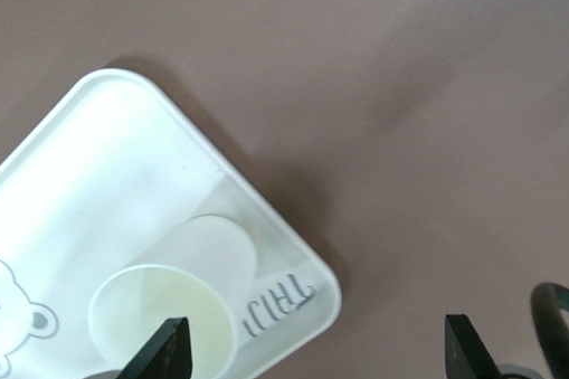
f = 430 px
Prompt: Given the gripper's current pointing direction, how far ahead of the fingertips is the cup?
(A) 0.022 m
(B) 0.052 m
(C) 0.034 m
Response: (B)

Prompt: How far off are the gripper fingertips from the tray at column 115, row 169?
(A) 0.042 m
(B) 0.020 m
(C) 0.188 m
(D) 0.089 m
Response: (C)

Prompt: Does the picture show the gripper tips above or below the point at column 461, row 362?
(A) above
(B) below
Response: (A)

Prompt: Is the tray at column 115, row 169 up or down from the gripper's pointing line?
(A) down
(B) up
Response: (B)

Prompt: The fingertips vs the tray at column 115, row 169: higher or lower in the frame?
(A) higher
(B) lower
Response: (B)

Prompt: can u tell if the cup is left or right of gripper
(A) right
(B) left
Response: (B)

